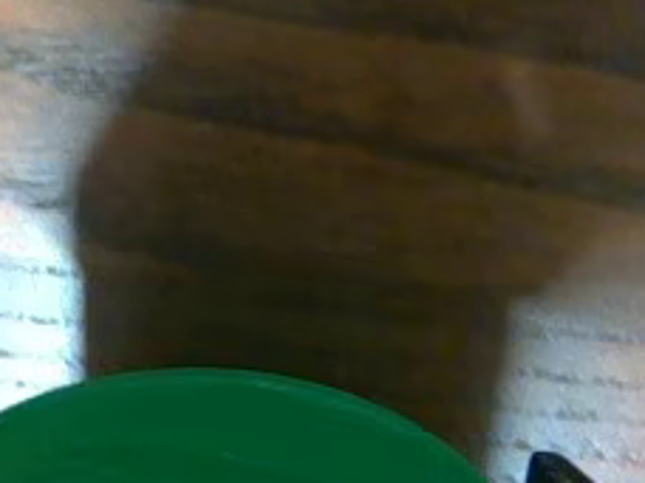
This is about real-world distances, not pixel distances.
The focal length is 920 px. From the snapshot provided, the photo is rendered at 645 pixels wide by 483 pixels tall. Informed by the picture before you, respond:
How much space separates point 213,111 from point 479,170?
33 millimetres

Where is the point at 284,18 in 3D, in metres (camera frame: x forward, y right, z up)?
(0.108, -0.005, 0.026)

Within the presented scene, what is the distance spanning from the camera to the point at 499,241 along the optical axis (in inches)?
4.55

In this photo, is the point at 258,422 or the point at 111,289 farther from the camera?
the point at 111,289

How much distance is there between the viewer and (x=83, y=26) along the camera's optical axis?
110 mm

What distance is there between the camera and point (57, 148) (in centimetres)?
11.7

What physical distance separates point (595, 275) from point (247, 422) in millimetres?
47

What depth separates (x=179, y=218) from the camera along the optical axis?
0.118 metres

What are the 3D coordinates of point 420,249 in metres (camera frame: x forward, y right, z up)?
(0.117, 0.012, -0.001)

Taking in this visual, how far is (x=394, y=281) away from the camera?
0.119 metres

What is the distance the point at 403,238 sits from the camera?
11.7 cm

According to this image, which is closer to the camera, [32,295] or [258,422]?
[258,422]

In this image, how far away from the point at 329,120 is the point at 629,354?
0.154ft

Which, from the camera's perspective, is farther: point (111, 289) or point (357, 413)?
point (111, 289)

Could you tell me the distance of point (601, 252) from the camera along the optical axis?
115 millimetres

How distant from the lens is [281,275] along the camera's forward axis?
120mm

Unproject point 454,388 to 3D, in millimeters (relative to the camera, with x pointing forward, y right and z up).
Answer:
(123, 16, -19)

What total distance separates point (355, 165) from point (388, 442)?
0.111 ft

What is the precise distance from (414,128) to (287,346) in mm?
34

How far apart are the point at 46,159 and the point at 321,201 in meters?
0.036

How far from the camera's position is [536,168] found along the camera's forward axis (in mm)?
112
